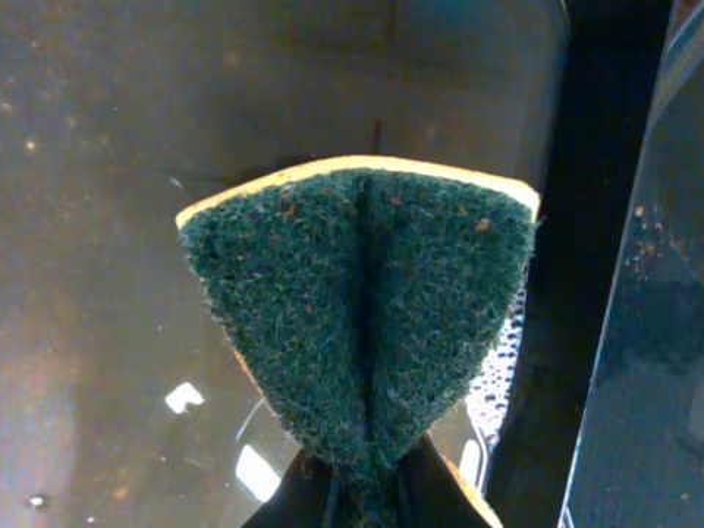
[request] Tell me how to nudge the arm so it's aiming right at the green sponge. In cm, please.
[reply] Right: 0.1 centimetres; up: 2.8 centimetres.
